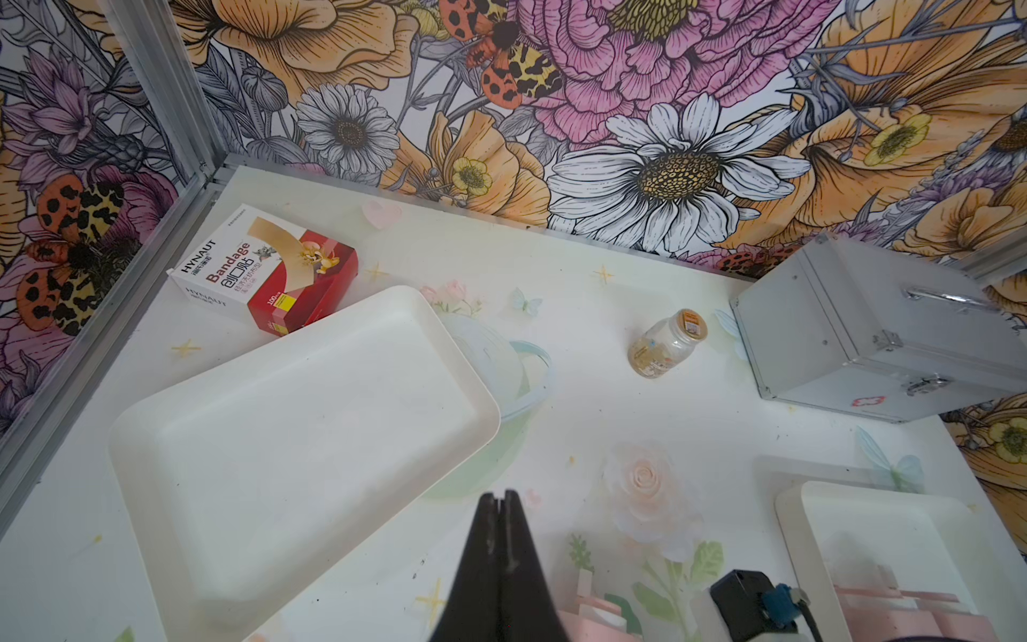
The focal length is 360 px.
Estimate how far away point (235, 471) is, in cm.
30.9
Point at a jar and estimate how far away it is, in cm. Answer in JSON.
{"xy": [665, 346], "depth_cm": 43.0}
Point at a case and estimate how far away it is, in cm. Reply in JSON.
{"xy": [875, 335], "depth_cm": 39.0}
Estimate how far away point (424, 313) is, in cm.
41.2
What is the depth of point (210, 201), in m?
0.47
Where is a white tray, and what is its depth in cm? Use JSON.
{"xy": [276, 456], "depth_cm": 32.2}
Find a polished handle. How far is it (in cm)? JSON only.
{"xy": [914, 292], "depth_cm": 43.6}
